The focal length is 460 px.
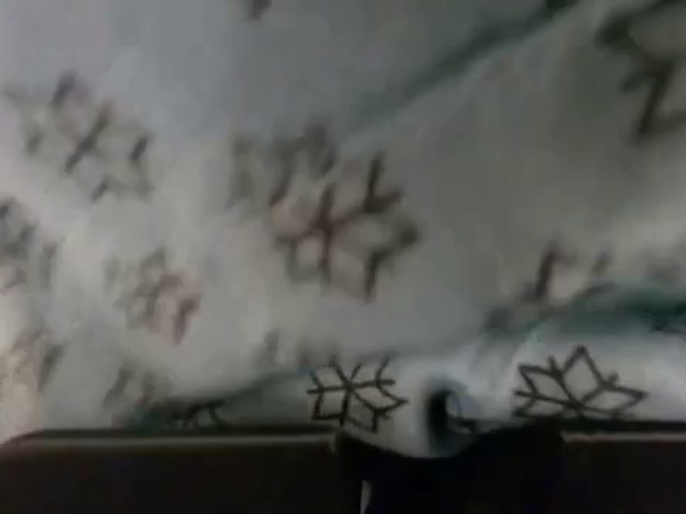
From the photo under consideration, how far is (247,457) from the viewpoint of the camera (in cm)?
3.5

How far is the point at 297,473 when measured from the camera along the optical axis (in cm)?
3.6

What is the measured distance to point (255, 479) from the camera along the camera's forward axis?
3.6 centimetres

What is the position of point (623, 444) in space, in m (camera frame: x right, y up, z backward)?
(0.022, -0.014, -0.036)

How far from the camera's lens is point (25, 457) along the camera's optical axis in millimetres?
35

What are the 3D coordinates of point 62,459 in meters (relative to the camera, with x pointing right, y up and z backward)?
(-0.021, -0.015, -0.035)

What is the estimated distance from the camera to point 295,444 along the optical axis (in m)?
0.035

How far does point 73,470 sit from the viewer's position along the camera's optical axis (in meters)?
0.035

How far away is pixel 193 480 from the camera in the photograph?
1.41 inches

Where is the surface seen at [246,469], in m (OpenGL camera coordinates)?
(-0.007, -0.016, -0.036)

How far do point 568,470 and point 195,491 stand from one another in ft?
0.097

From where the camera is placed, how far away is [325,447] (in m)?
0.035

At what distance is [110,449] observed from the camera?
0.035 metres
